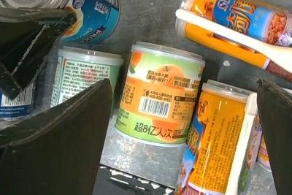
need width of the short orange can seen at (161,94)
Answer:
Best guess: 72 mm.
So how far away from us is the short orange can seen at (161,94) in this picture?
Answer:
Around 254 mm.
